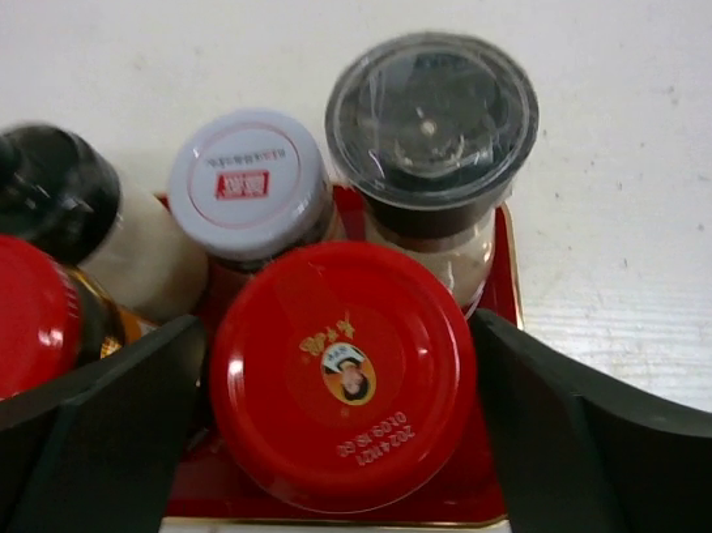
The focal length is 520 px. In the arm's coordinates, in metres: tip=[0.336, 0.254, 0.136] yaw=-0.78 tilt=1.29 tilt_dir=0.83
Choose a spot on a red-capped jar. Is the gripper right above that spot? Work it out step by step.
Red-capped jar: at (342, 363)
Spot straight below the gripper: (335, 324)
Error right in the picture ~ 0.006 m
Error up in the picture ~ -0.016 m
Picture right, in the arm's axes = (cos(yaw), sin(yaw)) = (cos(-0.78), sin(-0.78)) = (0.711, -0.703)
Picture up, in the arm's axes = (-sin(yaw), cos(yaw)) = (0.703, 0.711)
Move = error right * picture right + error up * picture up = 0.006 * (0.711, -0.703) + (-0.016) * (0.703, 0.711) = (-0.007, -0.016) m
Target = tip + move = (0.336, 0.254) + (-0.007, -0.016) = (0.329, 0.238) m
Distance to move = sqrt((-0.007)**2 + (-0.016)**2) = 0.017 m
Lined up (within 0.02 m)? 0.017 < 0.02, so yes
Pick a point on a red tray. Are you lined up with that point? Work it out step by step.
Red tray: at (212, 491)
Spot straight below the gripper: (335, 324)
Error right in the picture ~ -0.081 m
Error up in the picture ~ -0.045 m
Picture right, in the arm's axes = (cos(yaw), sin(yaw)) = (cos(-0.78), sin(-0.78)) = (0.711, -0.703)
Picture up, in the arm's axes = (-sin(yaw), cos(yaw)) = (0.703, 0.711)
Move = error right * picture right + error up * picture up = -0.081 * (0.711, -0.703) + (-0.045) * (0.703, 0.711) = (-0.089, 0.025) m
Target = tip + move = (0.336, 0.254) + (-0.089, 0.025) = (0.247, 0.279) m
Distance to move = sqrt((-0.089)**2 + 0.025**2) = 0.092 m
Lined up (within 0.02 m)? 0.092 >= 0.02, so no
